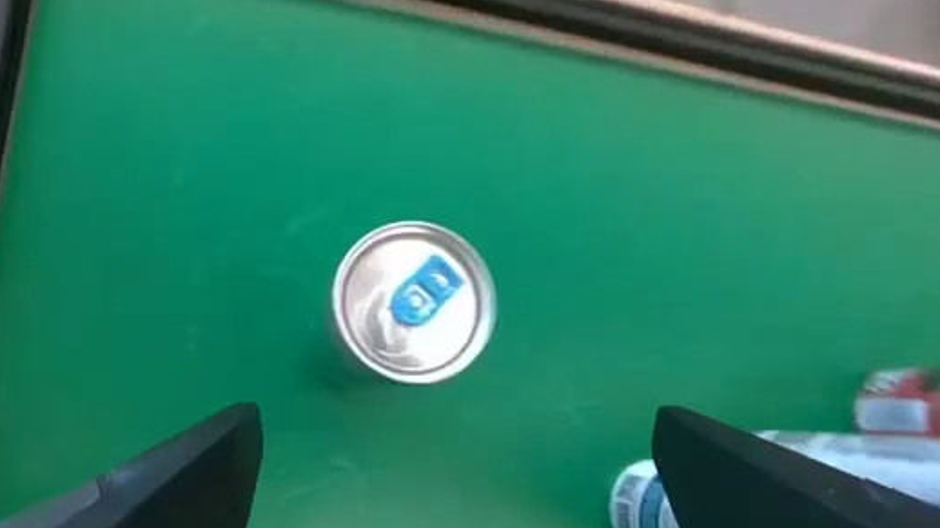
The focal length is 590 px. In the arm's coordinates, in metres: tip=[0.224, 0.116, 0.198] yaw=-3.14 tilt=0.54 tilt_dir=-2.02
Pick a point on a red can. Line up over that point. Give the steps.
Red can: pixel (915, 401)
Spot straight below the gripper: (328, 414)
Error right in the picture: about 0.338 m
Error up in the picture: about 0.006 m
Picture right, in the arm's axes = (cos(yaw), sin(yaw)) = (cos(-3.14), sin(-3.14)) = (-1.000, -0.002)
Picture up, in the arm's axes = (-sin(yaw), cos(yaw)) = (0.002, -1.000)
Move = error right * picture right + error up * picture up = 0.338 * (-1.000, -0.002) + 0.006 * (0.002, -1.000) = (-0.338, -0.007) m
Target = tip + move = (0.224, 0.116) + (-0.338, -0.007) = (-0.114, 0.109) m
Length of the move = sqrt((-0.338)^2 + (-0.007)^2) = 0.338 m
Lined up already (within 0.02 m)? 0.338 >= 0.02, so no
